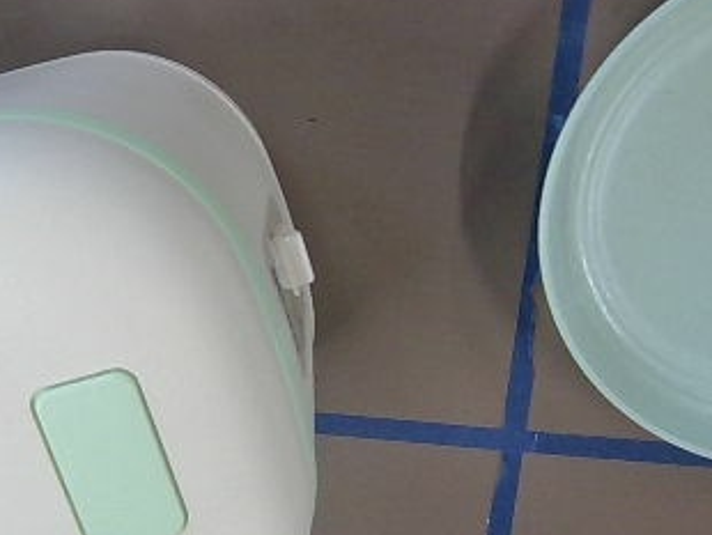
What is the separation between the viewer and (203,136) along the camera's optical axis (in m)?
0.310

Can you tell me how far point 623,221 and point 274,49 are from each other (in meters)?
0.145

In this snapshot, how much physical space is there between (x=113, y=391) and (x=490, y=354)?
0.226 metres

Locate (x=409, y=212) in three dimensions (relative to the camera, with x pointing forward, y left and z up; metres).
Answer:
(0.417, -0.021, 0.022)

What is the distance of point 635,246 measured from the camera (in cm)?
41.0

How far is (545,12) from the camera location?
1.281 ft

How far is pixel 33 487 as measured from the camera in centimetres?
24.7

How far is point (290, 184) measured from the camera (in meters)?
0.413

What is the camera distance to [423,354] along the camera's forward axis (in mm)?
438

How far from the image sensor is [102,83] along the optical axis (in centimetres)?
31.3

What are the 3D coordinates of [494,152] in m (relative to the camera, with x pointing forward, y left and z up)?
(0.408, -0.052, 0.044)

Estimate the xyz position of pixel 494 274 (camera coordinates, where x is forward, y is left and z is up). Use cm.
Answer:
(42.6, -5.4, -0.3)

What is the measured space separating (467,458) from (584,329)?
0.081 metres

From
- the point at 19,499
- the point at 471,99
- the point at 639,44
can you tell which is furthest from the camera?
the point at 471,99

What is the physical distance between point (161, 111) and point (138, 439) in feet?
0.339

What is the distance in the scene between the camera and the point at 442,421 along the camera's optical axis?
44.9 centimetres

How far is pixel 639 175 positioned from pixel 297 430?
0.189 meters

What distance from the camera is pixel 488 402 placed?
446 millimetres

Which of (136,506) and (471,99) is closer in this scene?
(136,506)

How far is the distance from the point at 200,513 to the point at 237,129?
0.513 feet

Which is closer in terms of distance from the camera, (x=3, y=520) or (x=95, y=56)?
(x=3, y=520)

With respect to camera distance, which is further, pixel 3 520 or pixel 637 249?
pixel 637 249

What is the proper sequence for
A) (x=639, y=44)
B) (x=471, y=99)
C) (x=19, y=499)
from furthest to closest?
(x=471, y=99) > (x=639, y=44) > (x=19, y=499)
